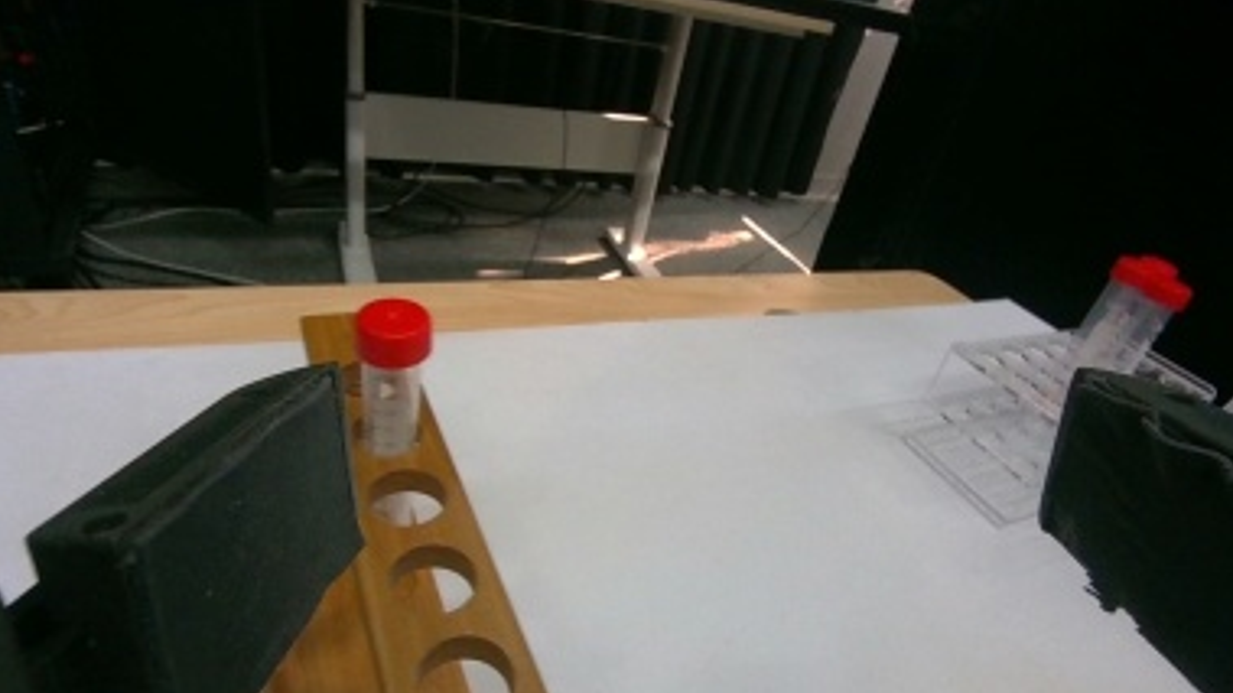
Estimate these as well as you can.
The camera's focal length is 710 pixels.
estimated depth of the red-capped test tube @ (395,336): 0.190 m.
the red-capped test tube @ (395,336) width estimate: 0.016 m.
